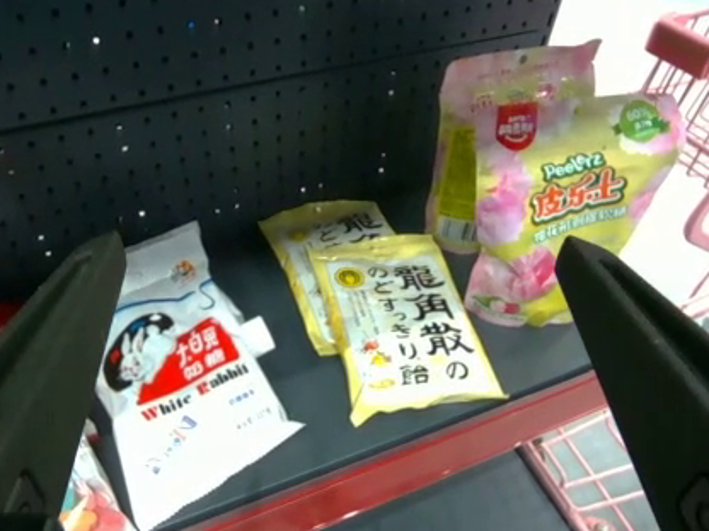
Figure out whether the spot at pixel <86, 228> or the spot at pixel <21, 74> is nearer the camera.
The spot at pixel <21, 74>
Figure out whether the spot at pixel <582, 157> or the spot at pixel <558, 339> is nearer the camera.
The spot at pixel <582, 157>
Figure out whether the spot at pixel <392, 45> or the spot at pixel <290, 404> is nearer the camera.
The spot at pixel <290, 404>
